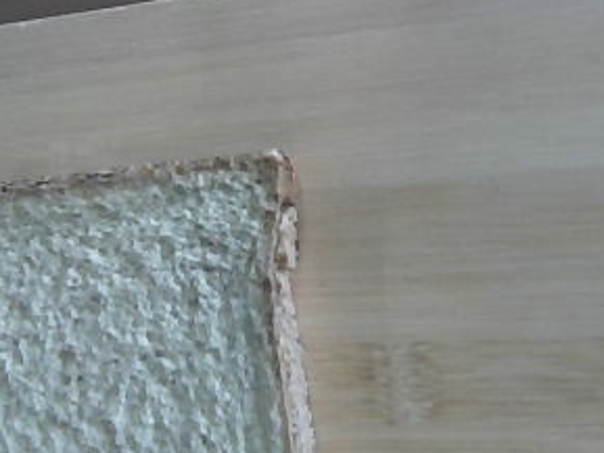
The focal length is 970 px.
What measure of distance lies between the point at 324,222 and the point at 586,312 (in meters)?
0.067

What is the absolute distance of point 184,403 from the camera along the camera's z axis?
25.0 cm

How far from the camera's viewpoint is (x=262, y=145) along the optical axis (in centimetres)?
25.3

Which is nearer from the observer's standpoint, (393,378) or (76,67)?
(393,378)

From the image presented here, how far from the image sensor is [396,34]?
24.2cm

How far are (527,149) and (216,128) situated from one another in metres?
0.082

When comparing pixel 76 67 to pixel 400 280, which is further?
pixel 76 67

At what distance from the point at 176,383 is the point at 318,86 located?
84 millimetres

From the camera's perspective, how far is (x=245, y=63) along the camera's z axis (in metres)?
0.255

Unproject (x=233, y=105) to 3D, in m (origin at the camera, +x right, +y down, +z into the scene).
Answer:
(-0.018, -0.032, 0.256)

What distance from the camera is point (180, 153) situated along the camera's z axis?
0.857 ft

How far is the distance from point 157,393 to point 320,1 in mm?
109

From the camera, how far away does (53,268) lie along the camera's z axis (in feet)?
0.855

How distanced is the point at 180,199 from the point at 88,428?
6.5 centimetres

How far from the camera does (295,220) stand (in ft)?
0.817

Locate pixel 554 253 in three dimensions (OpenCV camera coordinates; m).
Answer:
(0.060, 0.006, 0.230)

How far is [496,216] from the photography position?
23.4cm

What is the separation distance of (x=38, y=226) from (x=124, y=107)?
40 mm

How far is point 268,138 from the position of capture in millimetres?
253

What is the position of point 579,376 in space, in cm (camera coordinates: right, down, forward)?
(6.4, 3.5, 23.0)
